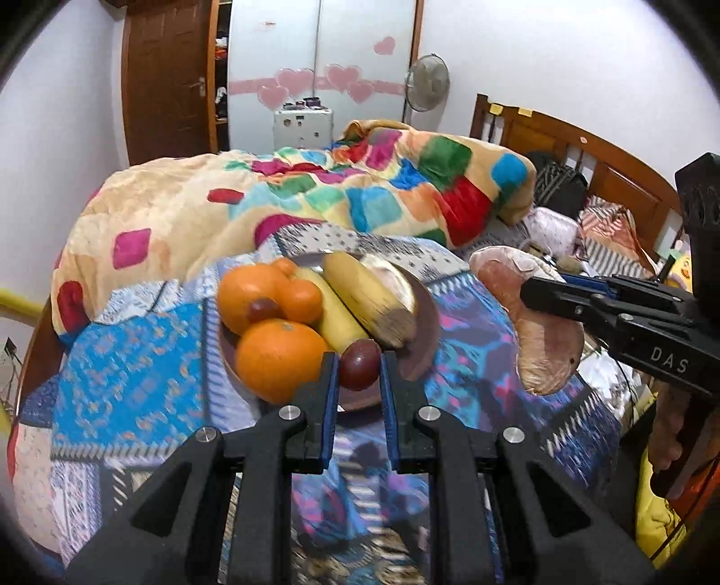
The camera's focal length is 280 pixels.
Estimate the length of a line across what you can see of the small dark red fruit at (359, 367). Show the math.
True size ~ 2.4 cm
Edges: (358, 391), (361, 338)
Size in the image = sqrt((361 - 358)**2 + (391 - 338)**2) = 53 px
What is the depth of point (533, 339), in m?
0.136
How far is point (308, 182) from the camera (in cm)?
62.9
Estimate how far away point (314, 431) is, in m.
0.074
